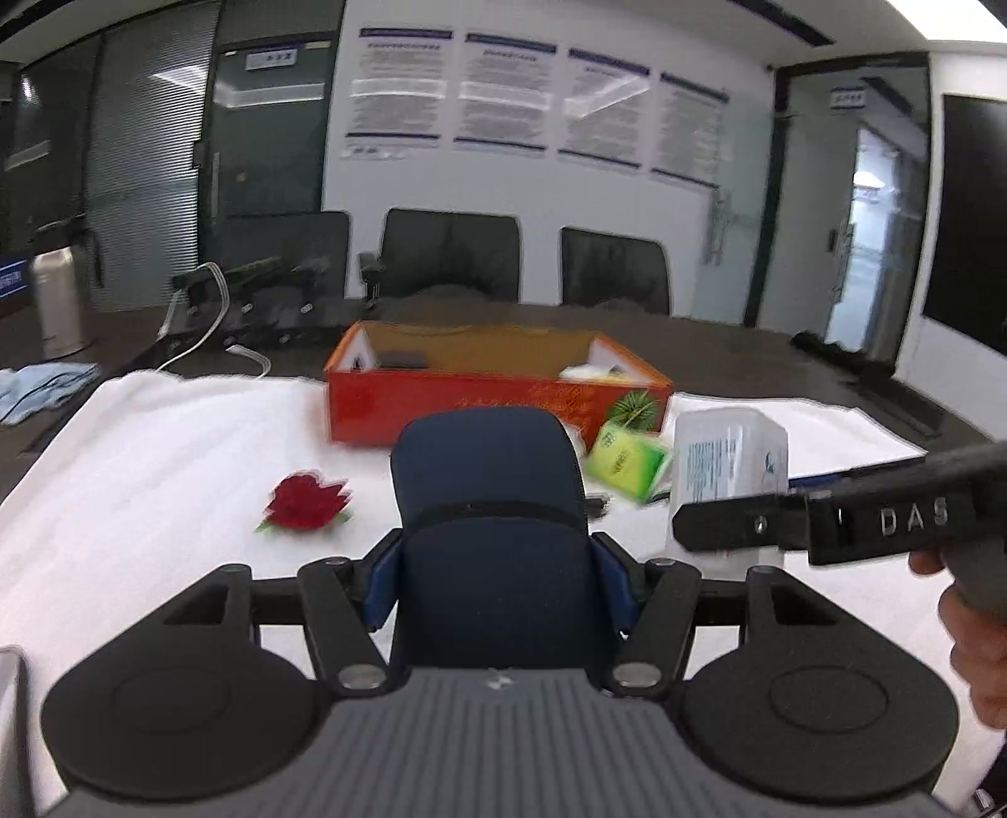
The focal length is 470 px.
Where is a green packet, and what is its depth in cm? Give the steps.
Position in the image: (627, 461)
Endpoints: (614, 488), (641, 433)
Apparent size = √((641 − 614)² + (488 − 433)²) = 61 px
Physical size ≈ 5.2 cm
Distance = focal length × physical size / apparent size = 470 × 5.2 / 61 = 40.1 cm
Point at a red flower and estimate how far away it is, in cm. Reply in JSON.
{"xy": [302, 504], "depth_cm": 29.0}
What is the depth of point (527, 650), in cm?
10.3
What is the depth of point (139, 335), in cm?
68.2
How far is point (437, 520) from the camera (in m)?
0.126
